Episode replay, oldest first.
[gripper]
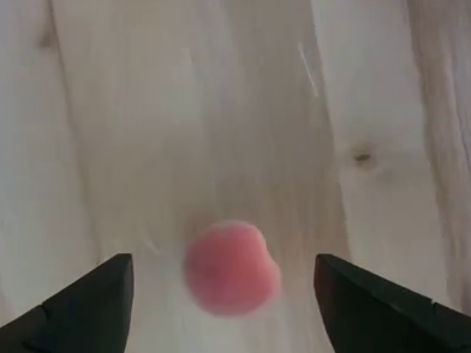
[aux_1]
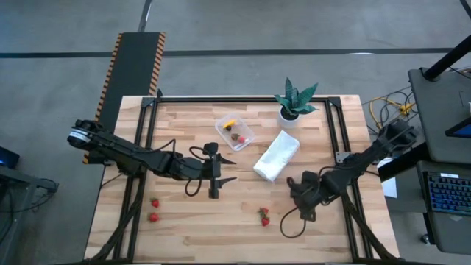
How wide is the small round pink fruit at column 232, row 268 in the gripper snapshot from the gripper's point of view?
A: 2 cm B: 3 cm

B: 3 cm

